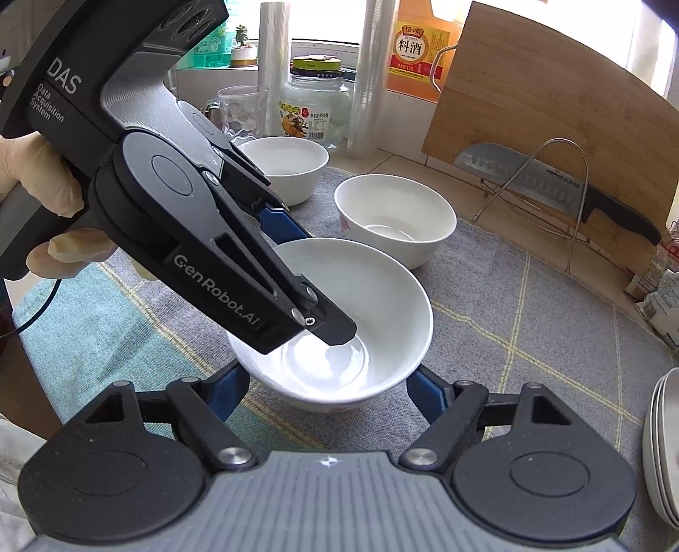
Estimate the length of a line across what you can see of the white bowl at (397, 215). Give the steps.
Actual size ~ 10.7 cm
Edge pixels: (337, 188), (443, 240)
Apparent size = sqrt((443 - 337)**2 + (240 - 188)**2) = 118 px
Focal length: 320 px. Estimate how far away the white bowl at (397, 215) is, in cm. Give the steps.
Depth = focal length * actual size / apparent size = 320 * 10.7 / 118 = 29.0 cm
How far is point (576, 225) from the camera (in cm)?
28.9
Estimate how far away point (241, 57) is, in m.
0.531
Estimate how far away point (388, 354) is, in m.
0.159
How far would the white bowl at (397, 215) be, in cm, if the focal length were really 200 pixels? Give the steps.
Depth = focal length * actual size / apparent size = 200 * 10.7 / 118 = 18.1 cm
